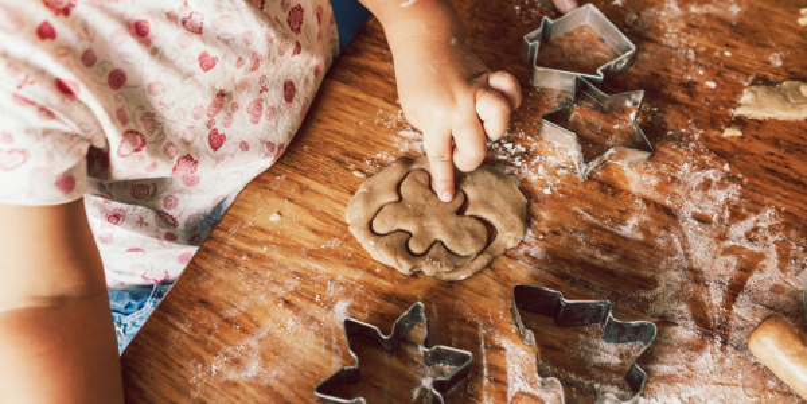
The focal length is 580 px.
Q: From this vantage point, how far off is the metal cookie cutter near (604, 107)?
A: Relative to the camera, the metal cookie cutter near (604, 107) sits at a depth of 16.2 in.
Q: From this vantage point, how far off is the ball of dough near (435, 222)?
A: Relative to the camera, the ball of dough near (435, 222) sits at a depth of 14.7 in.
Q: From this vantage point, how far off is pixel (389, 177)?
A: Relative to the camera, pixel (389, 177) sits at a depth of 15.2 in.
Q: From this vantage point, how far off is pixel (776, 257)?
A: Relative to the camera, pixel (776, 257) sits at a depth of 14.0 in.
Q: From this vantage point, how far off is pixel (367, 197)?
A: Relative to the camera, pixel (367, 197) sits at a depth of 14.8 in.
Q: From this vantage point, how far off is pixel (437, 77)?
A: Relative to the camera, pixel (437, 77) sits at a depth of 14.5 in.
